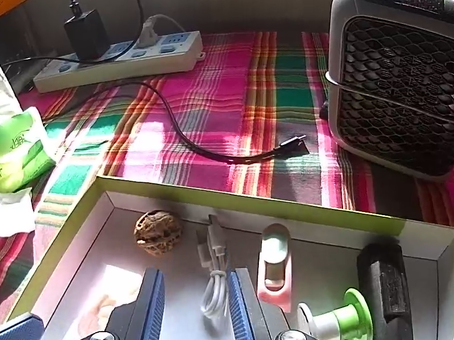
A helper must lay a rope straight from the camera to one object. Which requires the shortest rope, the power strip or the walnut? Answer: The walnut.
If something moved straight from the lens to each object at the same pace, which trip, to the walnut or the power strip, would be quicker? Answer: The walnut.
A scanner reads this picture one horizontal line at a time, beginning with the top line. Which of the walnut or the power strip does it reach first? Answer: The power strip.
